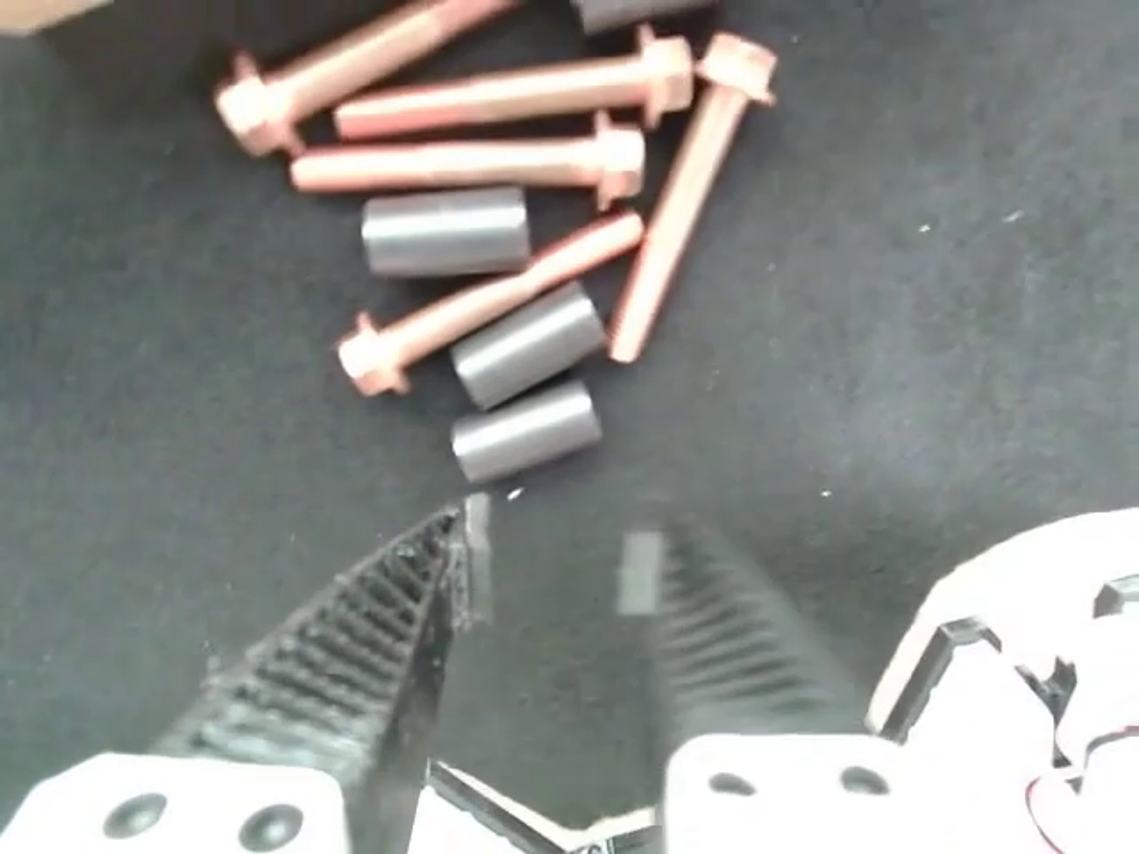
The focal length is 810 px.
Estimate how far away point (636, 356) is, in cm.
18.9
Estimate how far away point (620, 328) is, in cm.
18.5
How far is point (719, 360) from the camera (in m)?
0.196
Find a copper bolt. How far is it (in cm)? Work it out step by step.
Location: (737, 66)
Edges: (660, 309), (750, 43)
Apparent size = sqrt((750 - 660)^2 + (309 - 43)^2) = 281 px
Physical size ≈ 5.9 cm
Depth = focal length * physical size / apparent size = 810 * 5.9 / 281 = 17.0 cm
